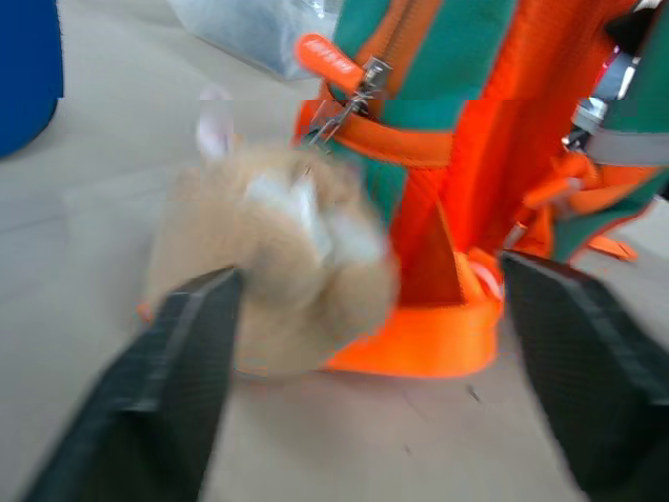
I need to know which of the point at <268, 46> and the point at <144, 355> is farther from the camera. Reply in plain English.

The point at <268, 46> is more distant.

Identify the one closer to the camera: the point at <174, 379> or the point at <245, 318>. Reply in plain English.

The point at <174, 379> is nearer.

How far from the camera would you say the point at <519, 289> is, in centimetres? Reply in plain English.

Roughly 9 cm.

What's the spatial distance between the point at <206, 301> and the point at <320, 248>, in centimetres? Reply in plain English.

Roughly 4 cm.

hey which is further back, the point at <320, 248> or the point at <206, 301>
Reply in plain English.

That's the point at <320, 248>.

